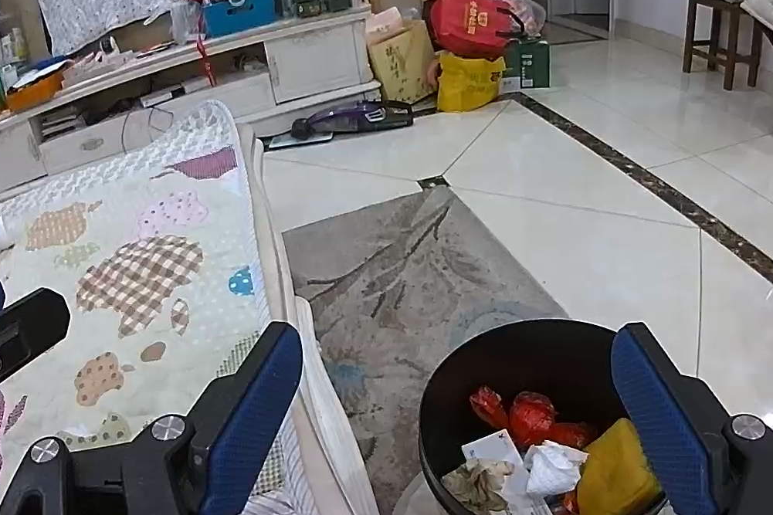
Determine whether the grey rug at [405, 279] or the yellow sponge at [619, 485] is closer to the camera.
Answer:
the yellow sponge
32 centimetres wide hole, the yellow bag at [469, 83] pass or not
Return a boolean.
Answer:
true
